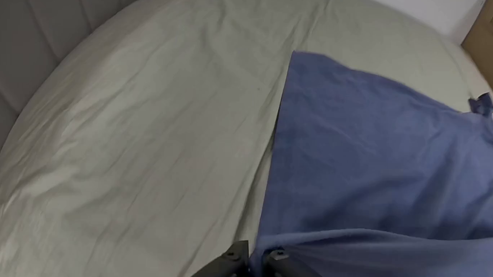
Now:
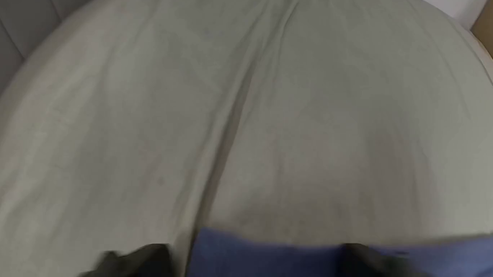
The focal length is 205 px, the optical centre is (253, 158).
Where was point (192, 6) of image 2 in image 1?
[251, 13]
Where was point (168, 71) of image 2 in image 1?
[250, 47]
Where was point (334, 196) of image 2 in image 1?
[340, 103]
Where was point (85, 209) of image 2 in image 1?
[209, 98]
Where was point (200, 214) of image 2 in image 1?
[280, 101]
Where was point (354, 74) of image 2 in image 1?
[350, 59]
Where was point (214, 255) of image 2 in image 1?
[289, 115]
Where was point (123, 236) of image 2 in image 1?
[238, 108]
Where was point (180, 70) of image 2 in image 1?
[257, 47]
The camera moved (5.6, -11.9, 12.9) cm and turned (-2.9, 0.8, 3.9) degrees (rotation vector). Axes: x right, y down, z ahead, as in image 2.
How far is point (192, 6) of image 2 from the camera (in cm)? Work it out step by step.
Match in image 1: (251, 13)
Lens distortion: too large to triangulate
Depth by eye ≈ 23.6 cm
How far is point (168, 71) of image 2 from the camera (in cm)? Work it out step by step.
Match in image 1: (250, 47)
Lens distortion: too large to triangulate
Depth by eye ≈ 16.9 cm
